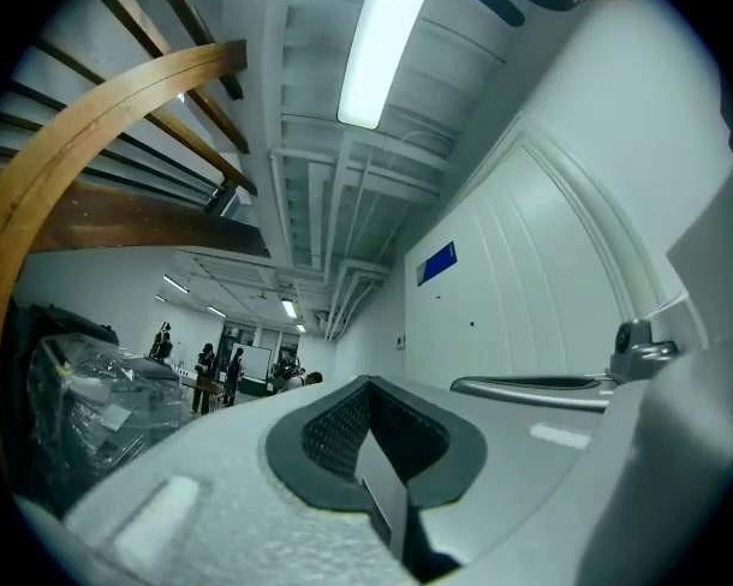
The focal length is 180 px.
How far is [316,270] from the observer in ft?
6.864

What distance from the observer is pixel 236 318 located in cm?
384.2

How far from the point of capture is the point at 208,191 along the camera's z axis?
1825mm

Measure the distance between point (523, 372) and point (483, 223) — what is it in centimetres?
51.8

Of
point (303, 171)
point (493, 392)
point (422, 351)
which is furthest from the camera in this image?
point (303, 171)

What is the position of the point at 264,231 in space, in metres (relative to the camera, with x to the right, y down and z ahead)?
(-0.911, -0.555, 1.447)

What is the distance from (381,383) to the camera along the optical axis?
0.322 ft

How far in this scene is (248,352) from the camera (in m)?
4.048

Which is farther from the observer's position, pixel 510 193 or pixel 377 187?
pixel 377 187

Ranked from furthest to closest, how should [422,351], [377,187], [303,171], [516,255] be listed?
[303,171]
[377,187]
[422,351]
[516,255]

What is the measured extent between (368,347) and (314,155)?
1902mm

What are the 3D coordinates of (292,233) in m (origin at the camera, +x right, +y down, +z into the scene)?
(-0.794, -0.640, 1.807)

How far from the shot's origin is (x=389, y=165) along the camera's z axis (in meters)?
0.908

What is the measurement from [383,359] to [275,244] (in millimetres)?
1496

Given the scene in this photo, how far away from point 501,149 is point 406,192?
1.912 ft

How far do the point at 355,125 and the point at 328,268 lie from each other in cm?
135.8

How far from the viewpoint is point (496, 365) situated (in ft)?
1.467

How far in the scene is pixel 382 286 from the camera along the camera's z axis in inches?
76.51

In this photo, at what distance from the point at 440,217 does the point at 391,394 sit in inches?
40.41

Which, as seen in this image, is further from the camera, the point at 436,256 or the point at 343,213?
the point at 343,213

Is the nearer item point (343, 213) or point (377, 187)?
point (377, 187)

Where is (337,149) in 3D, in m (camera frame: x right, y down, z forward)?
(-0.186, -0.917, 0.961)

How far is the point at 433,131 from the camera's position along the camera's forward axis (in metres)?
0.790
